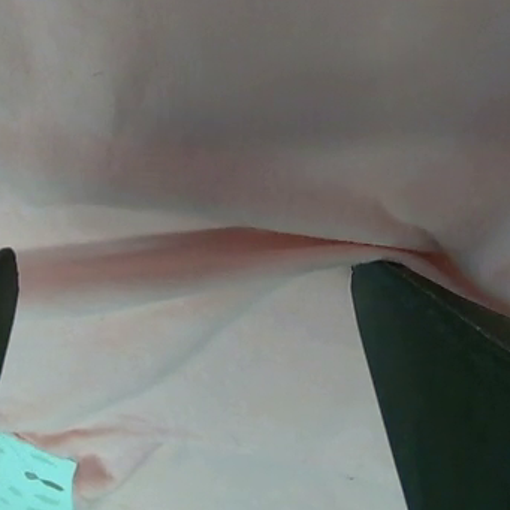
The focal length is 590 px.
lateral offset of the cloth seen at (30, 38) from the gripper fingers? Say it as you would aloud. thirty-three millimetres to the left
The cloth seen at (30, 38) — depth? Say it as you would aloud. one hundred twenty-seven millimetres
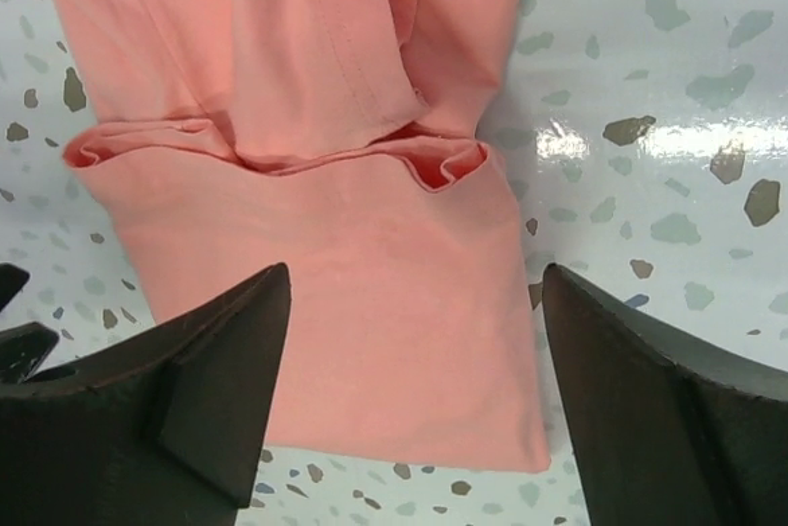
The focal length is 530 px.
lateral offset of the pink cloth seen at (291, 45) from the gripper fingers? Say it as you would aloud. forty-seven millimetres to the left
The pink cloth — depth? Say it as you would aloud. one hundred ninety-seven millimetres
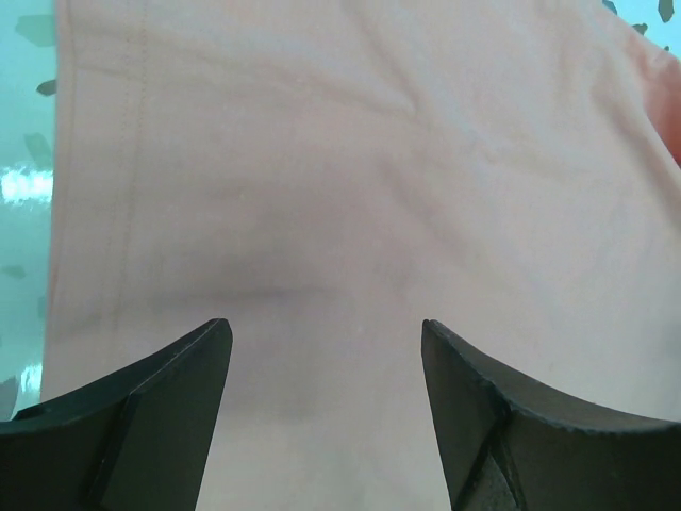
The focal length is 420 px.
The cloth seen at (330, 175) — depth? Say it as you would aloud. two hundred six millimetres
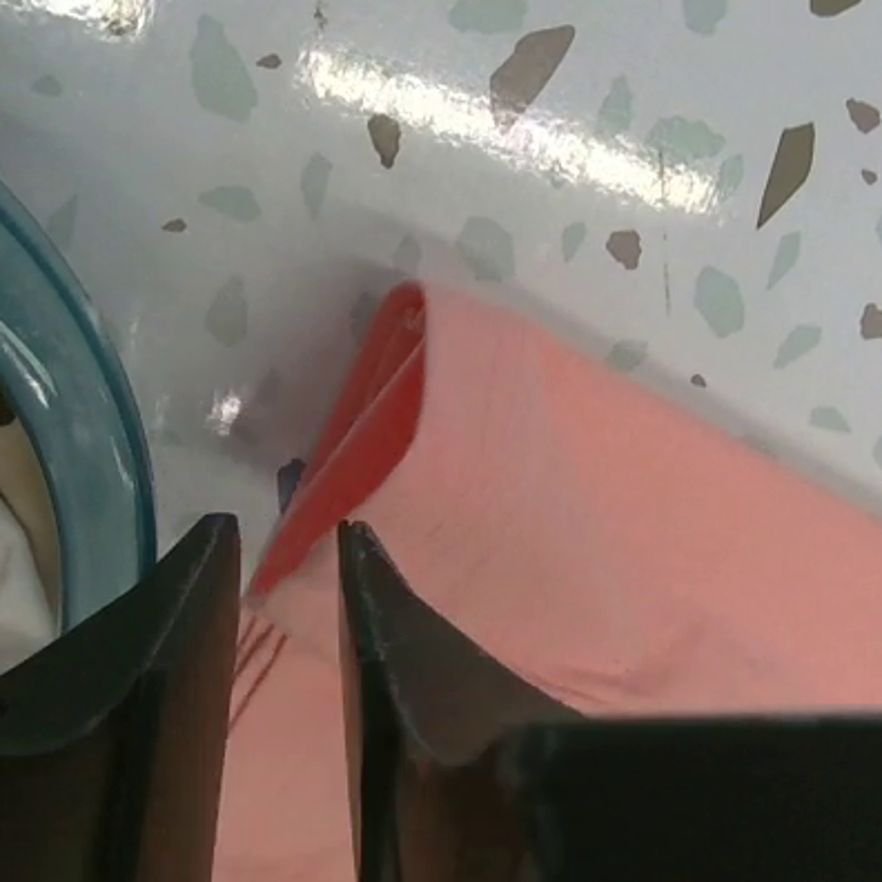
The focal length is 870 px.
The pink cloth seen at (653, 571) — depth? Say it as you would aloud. two hundred thirty-nine millimetres
